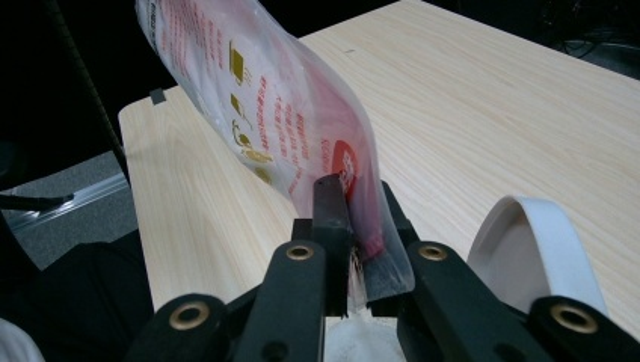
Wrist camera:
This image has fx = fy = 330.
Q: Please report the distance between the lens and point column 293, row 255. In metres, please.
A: 0.072 m
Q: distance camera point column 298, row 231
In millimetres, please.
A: 91 mm
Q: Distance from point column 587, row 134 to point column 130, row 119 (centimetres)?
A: 59.6 cm
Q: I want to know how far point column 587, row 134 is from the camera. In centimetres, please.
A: 35.3 cm
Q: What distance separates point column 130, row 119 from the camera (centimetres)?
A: 49.4 cm
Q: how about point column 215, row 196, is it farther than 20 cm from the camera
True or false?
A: true
